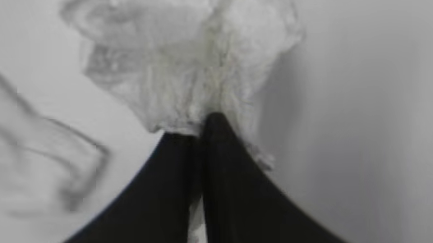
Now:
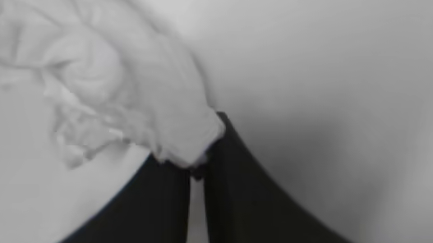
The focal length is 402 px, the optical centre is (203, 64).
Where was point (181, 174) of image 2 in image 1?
on the gripper
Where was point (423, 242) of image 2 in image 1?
[285, 175]
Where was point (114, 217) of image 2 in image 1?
on the gripper
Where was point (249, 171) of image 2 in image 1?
on the gripper
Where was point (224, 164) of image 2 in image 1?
on the gripper
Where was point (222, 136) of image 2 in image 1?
on the gripper
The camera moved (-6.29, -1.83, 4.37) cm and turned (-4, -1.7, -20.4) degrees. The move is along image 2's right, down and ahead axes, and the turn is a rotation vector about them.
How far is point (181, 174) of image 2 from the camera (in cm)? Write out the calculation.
Match in image 1: it moves with the camera, so can't triangulate
Depth ≈ 8.8 cm
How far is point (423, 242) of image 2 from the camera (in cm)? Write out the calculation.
Match in image 1: (285, 175)
Lens distortion: small
With the camera's turn undone = (285, 175) rotated by (4, 1.7, 20.4) degrees = (257, 170)
Parallax in x = 257 - 423 = -166 px
Pixels from centre = 257 - 203 = 54 px
Depth = (focal length · move right - pixels from centre · move ahead) / parallax = (402 · (-6.29) - 54 · 4.37) / (-166) = (-2528.58 - 235.98) / (-166) = -2764.56 / (-166) = 16.7 cm
